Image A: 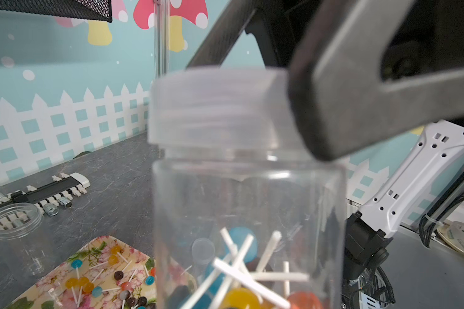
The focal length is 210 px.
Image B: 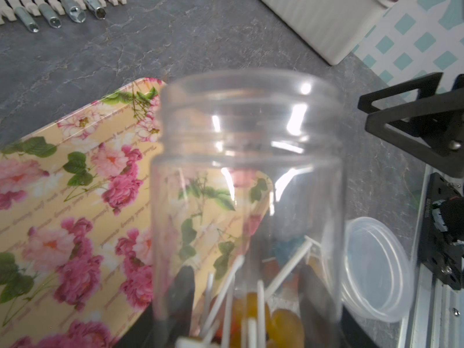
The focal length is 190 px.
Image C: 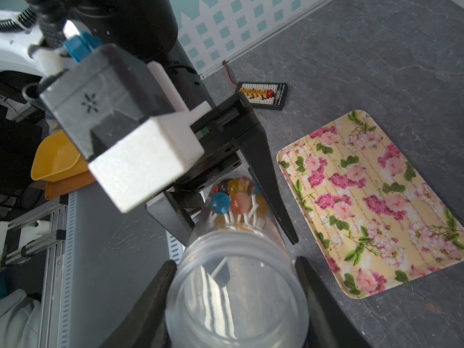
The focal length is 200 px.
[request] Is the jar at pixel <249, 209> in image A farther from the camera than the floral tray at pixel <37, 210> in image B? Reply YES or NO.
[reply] NO
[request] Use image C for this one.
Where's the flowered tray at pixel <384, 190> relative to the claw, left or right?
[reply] right
